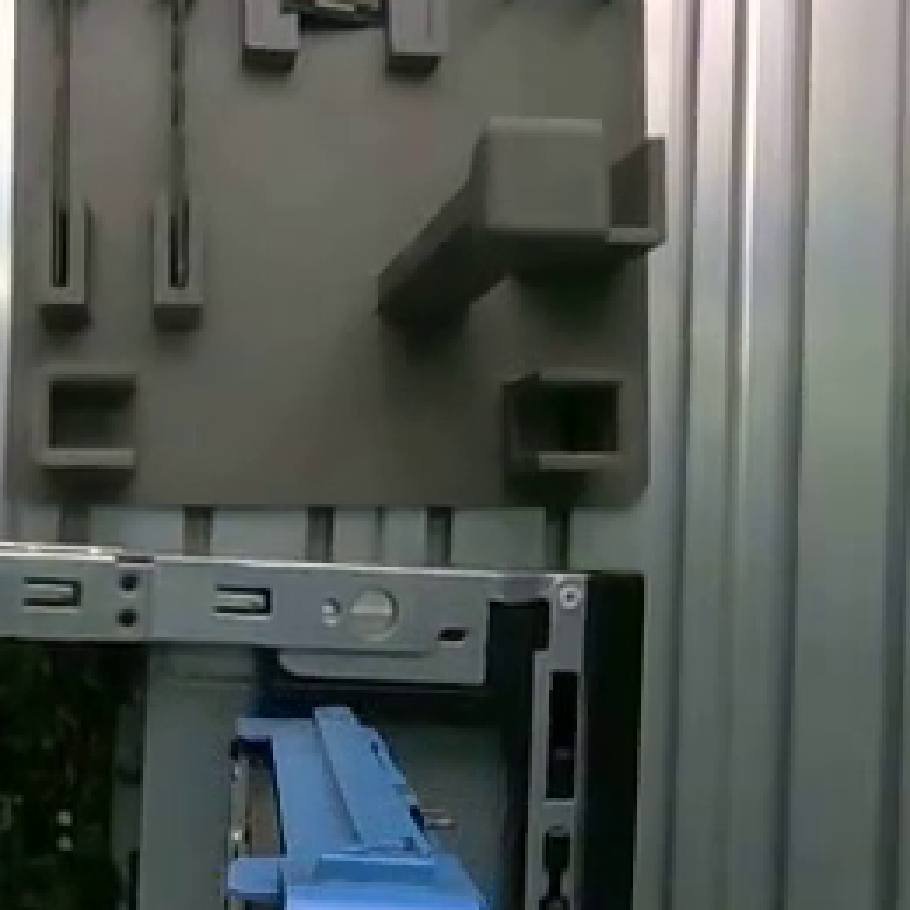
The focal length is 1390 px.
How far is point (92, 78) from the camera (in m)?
0.443
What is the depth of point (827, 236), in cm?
47.5
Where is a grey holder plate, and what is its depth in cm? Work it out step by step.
Position in the image: (341, 271)
Endpoints: (20, 170), (660, 174)
Size in the image = √((660 - 20)² + (174 - 170)²) = 640 px
True size ≈ 20.1 cm
Depth = focal length · true size / size in the image = 1390 · 20.1 / 640 = 43.7 cm
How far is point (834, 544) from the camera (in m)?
0.472
